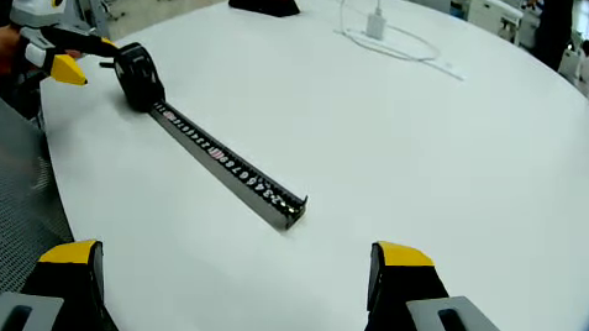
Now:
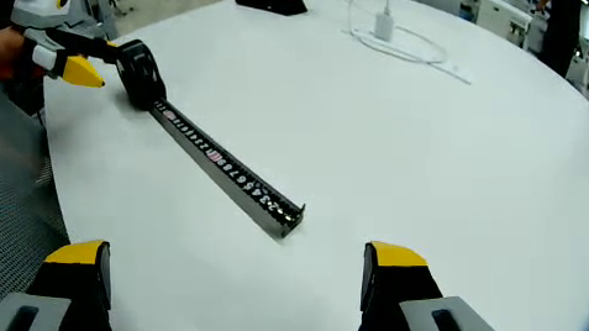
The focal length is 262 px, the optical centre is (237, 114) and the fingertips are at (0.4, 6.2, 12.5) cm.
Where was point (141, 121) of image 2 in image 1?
[140, 121]
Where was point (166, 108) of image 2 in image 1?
[165, 109]
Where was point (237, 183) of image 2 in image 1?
[240, 179]
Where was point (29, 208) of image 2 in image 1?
[29, 211]
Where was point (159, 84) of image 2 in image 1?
[158, 86]
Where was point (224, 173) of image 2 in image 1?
[226, 170]
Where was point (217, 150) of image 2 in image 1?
[219, 148]
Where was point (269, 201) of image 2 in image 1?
[272, 195]
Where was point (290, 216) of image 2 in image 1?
[293, 208]
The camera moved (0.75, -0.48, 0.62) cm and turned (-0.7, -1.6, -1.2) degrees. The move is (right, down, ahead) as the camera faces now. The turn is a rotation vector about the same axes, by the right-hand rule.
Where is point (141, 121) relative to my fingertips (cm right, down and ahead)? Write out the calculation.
In image 1: (140, 121)
Lens distortion: small
With the camera's turn undone = (140, 121) rotated by (0.7, 1.6, 1.2) degrees = (148, 116)
Disparity in x = 148 - 141 = 7 px, too small to triangulate
Depth by eye ≈ 31.4 cm
Right of the camera ≈ -12.0 cm
Down from the camera ≈ 0.9 cm
From the fingertips = (right, down, depth) - fingertips = (-12.0, 0.9, 31.4) - (0.4, 6.2, 12.5) = (-12.4, -5.3, 18.9) cm
Between the fingers? no
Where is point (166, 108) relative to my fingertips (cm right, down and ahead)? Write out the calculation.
In image 1: (165, 109)
Lens distortion: small
With the camera's turn undone = (165, 109) rotated by (0.7, 1.6, 1.2) degrees = (173, 104)
Disparity in x = 173 - 166 = 7 px, too small to triangulate
Depth by eye ≈ 31.9 cm
Right of the camera ≈ -8.9 cm
Down from the camera ≈ -0.8 cm
From the fingertips = (right, down, depth) - fingertips = (-8.9, -0.8, 31.9) - (0.4, 6.2, 12.5) = (-9.3, -7.0, 19.4) cm
Between the fingers? no
